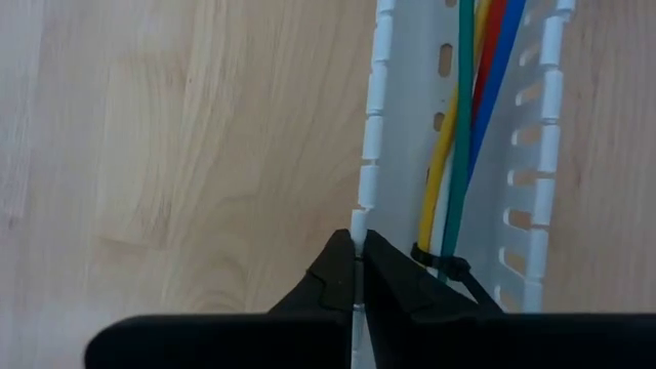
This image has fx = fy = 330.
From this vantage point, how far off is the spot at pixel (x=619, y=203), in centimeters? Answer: It's about 12.2 cm away.
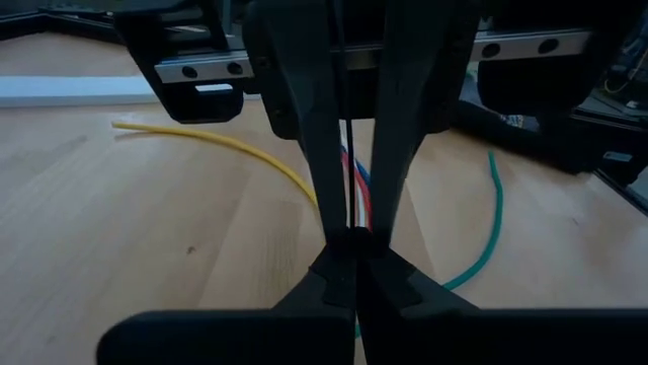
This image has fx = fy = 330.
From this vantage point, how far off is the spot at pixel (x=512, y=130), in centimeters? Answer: It's about 38.5 cm away.
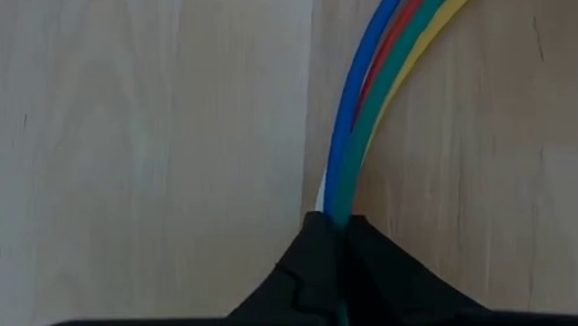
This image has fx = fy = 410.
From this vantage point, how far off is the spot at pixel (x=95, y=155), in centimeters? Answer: It's about 13.6 cm away.
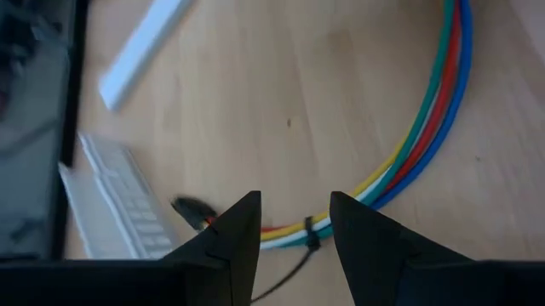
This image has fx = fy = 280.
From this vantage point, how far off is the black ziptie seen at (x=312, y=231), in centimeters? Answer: It's about 17.2 cm away.
